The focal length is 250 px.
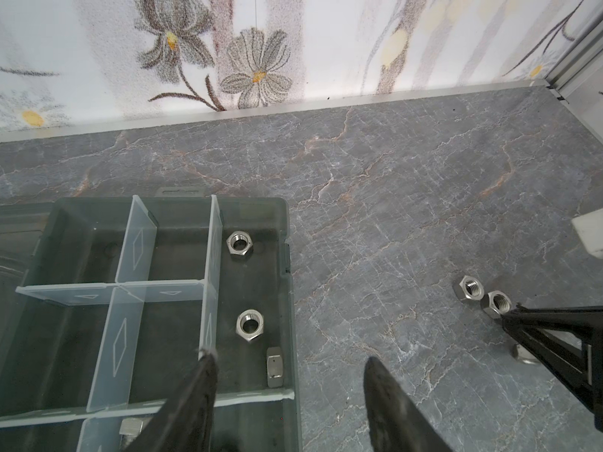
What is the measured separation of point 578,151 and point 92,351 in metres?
0.652

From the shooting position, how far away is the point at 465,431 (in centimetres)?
21.9

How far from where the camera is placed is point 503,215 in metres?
0.326

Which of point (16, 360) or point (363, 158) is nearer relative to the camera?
point (16, 360)

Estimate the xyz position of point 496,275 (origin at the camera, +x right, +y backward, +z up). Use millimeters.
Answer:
(212, -288, -51)

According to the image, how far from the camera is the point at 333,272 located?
0.259 metres

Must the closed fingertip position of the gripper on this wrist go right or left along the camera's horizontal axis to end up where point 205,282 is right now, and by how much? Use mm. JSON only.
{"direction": "left", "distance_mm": 65}

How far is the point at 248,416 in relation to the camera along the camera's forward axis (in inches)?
7.67

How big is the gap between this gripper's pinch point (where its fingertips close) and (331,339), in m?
0.147

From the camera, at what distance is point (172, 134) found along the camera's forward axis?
11.82 inches

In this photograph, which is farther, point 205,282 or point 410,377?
point 410,377

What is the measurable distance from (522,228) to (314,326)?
0.930 ft

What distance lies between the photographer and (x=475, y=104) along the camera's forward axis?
0.419 meters

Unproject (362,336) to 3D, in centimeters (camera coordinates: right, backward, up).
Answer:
(5.5, -23.7, -9.6)

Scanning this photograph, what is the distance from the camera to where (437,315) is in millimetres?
258

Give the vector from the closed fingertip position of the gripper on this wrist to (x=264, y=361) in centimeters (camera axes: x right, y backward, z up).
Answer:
(-2.7, -11.9, -5.8)

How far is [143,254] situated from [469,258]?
334mm

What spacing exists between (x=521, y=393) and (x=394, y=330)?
12.1cm

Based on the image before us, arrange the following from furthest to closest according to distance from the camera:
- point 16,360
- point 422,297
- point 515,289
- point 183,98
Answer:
point 183,98, point 515,289, point 422,297, point 16,360

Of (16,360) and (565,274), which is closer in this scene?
(16,360)

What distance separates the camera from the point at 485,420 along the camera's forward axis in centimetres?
22.5

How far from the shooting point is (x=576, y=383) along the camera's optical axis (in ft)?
0.622

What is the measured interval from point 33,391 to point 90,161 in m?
0.207

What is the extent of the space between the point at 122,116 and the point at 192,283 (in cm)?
26.9

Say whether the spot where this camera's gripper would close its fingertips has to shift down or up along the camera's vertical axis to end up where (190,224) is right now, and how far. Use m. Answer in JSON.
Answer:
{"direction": "up", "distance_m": 0.051}

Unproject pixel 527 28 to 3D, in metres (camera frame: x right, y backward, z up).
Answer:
(0.353, -0.412, 0.291)

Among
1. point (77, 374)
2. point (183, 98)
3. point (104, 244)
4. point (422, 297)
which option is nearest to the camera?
point (77, 374)
